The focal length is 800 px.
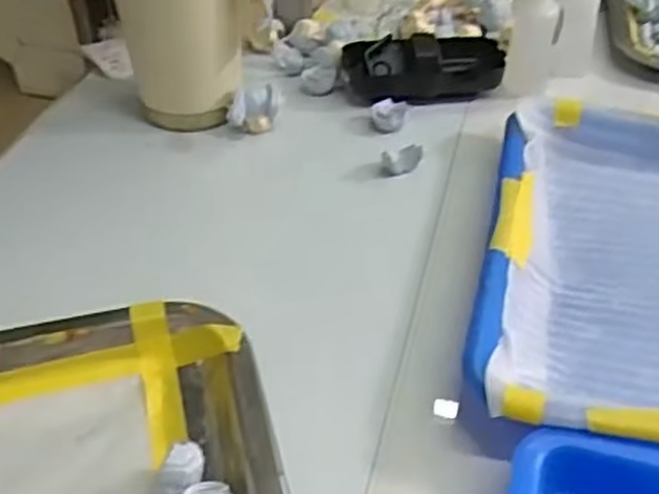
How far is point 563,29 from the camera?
1.859ft

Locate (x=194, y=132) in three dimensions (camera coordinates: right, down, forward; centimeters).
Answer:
(-8.7, -7.4, 52.4)

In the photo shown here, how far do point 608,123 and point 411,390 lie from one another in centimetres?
23.2

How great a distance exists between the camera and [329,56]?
56.6 centimetres

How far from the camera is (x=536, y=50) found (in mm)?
538

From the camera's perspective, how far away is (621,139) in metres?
0.481

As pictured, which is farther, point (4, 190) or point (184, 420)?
point (4, 190)

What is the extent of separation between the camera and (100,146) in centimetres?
50.4

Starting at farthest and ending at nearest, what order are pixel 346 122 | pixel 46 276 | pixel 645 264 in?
pixel 346 122 → pixel 46 276 → pixel 645 264

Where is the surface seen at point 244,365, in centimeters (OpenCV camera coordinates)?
(-3.7, 5.2, 35.0)

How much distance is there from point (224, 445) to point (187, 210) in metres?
0.185

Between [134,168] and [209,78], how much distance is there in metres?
0.074

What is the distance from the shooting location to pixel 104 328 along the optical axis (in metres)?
0.371

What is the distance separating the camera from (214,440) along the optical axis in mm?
338

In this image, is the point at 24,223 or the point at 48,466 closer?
the point at 48,466

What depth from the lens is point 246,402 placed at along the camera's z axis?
333mm

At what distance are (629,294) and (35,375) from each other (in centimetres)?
28.6

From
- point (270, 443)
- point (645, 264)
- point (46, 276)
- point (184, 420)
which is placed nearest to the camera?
point (270, 443)

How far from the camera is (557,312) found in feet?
1.276

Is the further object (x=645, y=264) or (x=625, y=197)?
(x=625, y=197)

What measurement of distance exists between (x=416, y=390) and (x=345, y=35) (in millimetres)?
319

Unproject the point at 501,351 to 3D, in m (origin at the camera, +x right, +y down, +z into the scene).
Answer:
(0.075, 0.046, 0.346)

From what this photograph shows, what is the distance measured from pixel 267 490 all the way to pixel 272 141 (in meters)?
0.272
